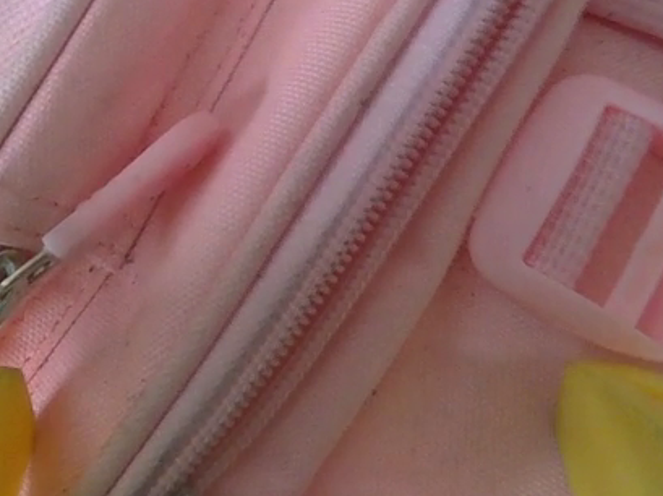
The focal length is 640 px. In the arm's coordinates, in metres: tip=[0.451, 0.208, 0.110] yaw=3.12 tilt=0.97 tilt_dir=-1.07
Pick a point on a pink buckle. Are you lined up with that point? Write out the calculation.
Pink buckle: pixel (620, 222)
Going straight down, the gripper lands at: (292, 398)
Gap right in the picture ≈ 0.044 m
Gap up in the picture ≈ 0.023 m
Picture right, in the arm's axes = (cos(yaw), sin(yaw)) = (cos(3.12), sin(3.12)) = (-1.000, 0.022)
Picture up, in the arm's axes = (-sin(yaw), cos(yaw)) = (-0.022, -1.000)
Move = gap right · picture right + gap up · picture up = 0.044 · (-1.000, 0.022) + 0.023 · (-0.022, -1.000) = (-0.045, -0.022) m
Goal = tip + move = (0.451, 0.208) + (-0.045, -0.022) = (0.406, 0.186) m
Distance to move = √((-0.045)² + (-0.022)²) = 0.050 m
Lined up (within 0.02 m)? 0.050 ≥ 0.02, so no
